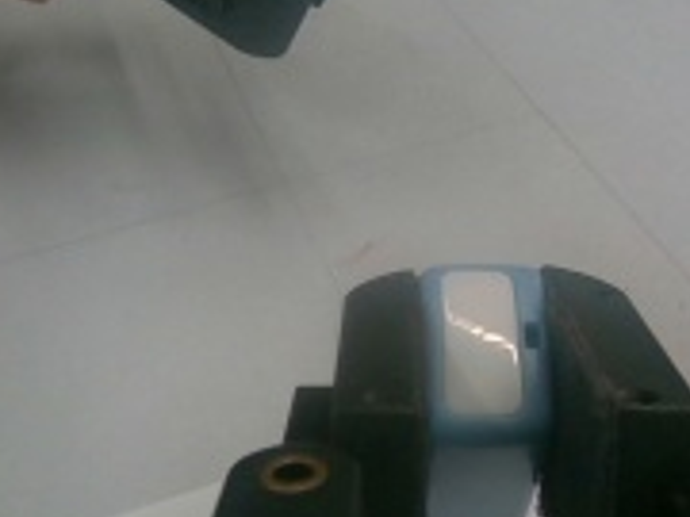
Input: Which has the larger depth value, pixel (231, 178) or the small blue-and-white container @ (477, 392)? Use a full sentence.
Output: Out of pixel (231, 178) and the small blue-and-white container @ (477, 392), the one further from the camera is pixel (231, 178).
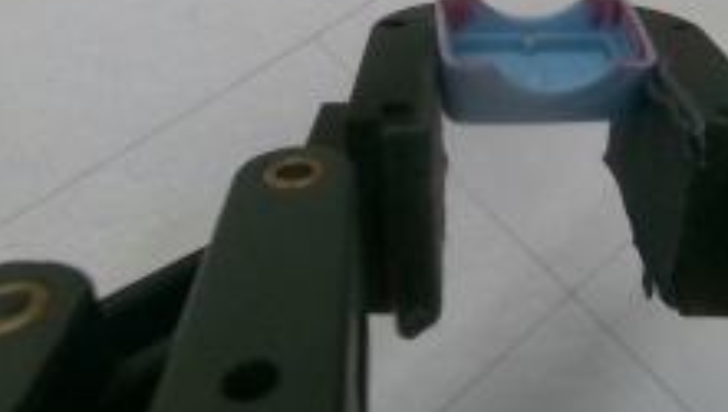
Input: Which has the larger depth value, pixel (205, 1) or pixel (90, 215)? Use a full sentence.
Output: Out of pixel (205, 1) and pixel (90, 215), the one further from the camera is pixel (205, 1).
